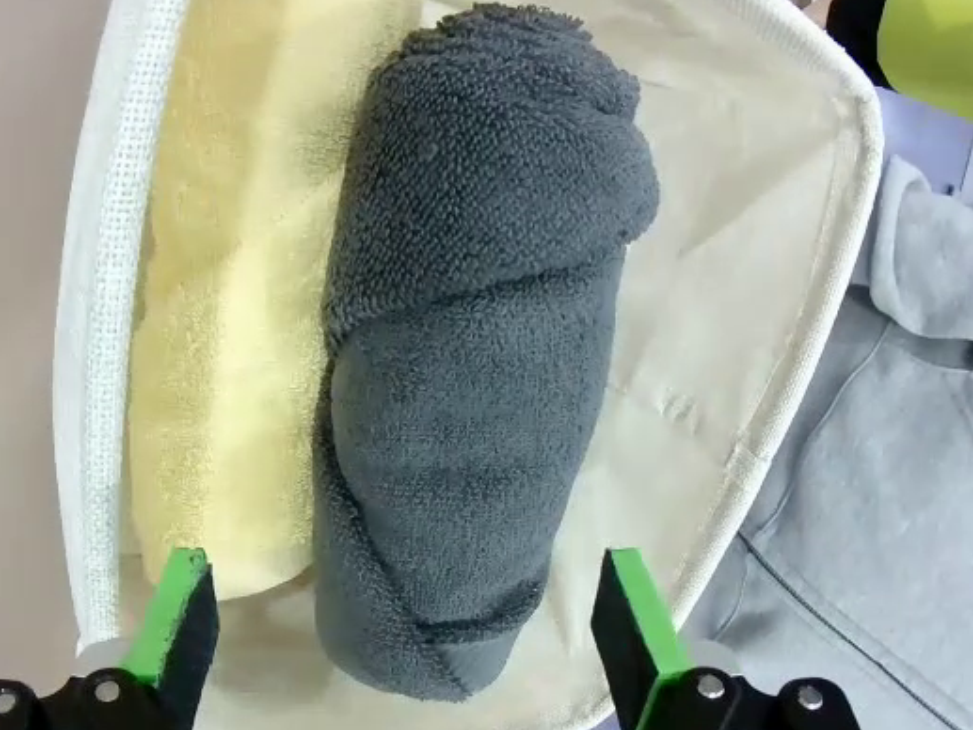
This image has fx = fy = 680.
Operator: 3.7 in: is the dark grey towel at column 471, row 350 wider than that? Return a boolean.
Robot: False
